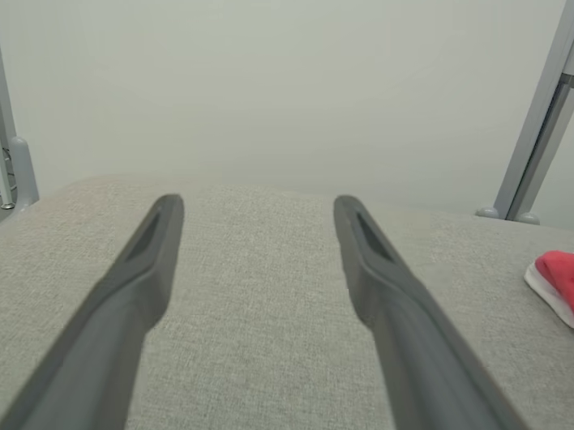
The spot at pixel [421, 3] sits 23.5 inches from the camera.
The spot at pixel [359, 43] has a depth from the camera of 25.2 inches.
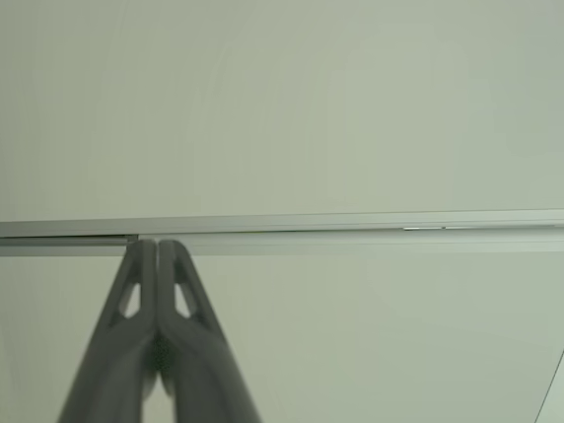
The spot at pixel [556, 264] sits 32.1 inches from the camera.
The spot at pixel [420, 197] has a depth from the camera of 29.7 inches.
